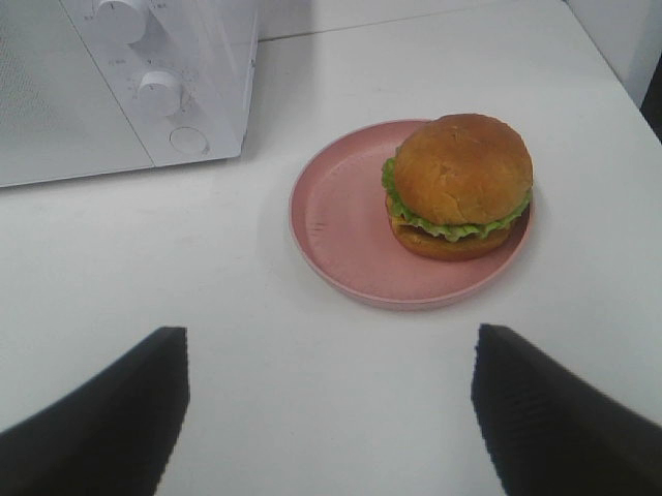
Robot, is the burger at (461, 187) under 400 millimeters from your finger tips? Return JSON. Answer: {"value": true}
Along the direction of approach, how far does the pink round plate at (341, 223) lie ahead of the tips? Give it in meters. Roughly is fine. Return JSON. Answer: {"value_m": 0.34}
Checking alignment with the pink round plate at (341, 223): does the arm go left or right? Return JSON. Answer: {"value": "right"}
